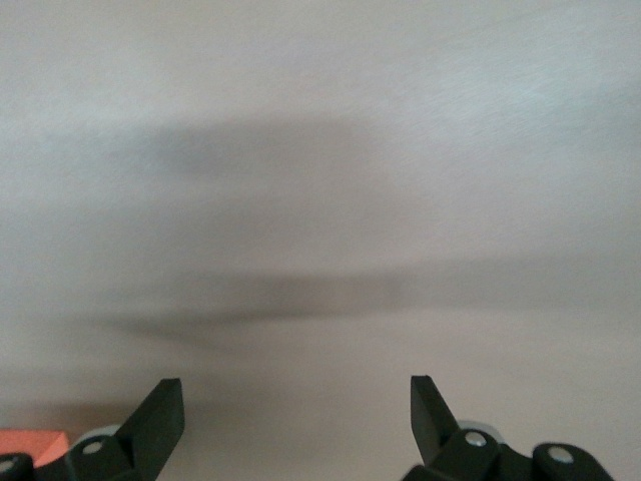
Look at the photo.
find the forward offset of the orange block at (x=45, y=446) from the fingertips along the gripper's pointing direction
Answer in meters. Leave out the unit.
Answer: 0.126
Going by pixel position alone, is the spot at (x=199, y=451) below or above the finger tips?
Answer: below
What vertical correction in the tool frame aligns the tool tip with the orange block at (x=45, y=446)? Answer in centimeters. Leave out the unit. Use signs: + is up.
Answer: -11.5
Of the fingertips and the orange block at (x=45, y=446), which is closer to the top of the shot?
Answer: the fingertips
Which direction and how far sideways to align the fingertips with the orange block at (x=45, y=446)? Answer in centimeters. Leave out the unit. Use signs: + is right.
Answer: -20.5
